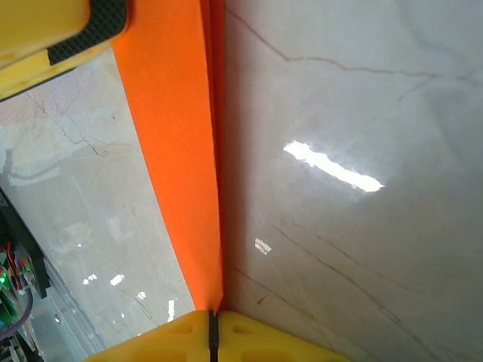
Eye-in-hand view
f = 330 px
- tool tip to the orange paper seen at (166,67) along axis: 0.010 m
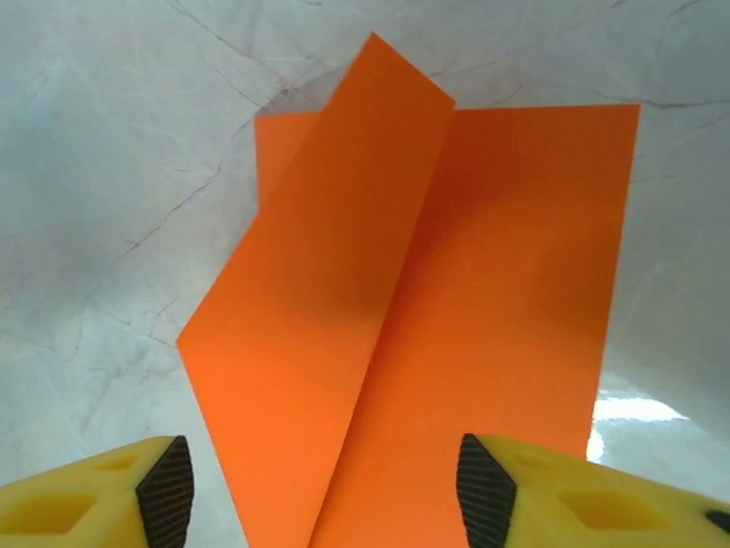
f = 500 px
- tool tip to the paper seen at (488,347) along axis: 0.034 m
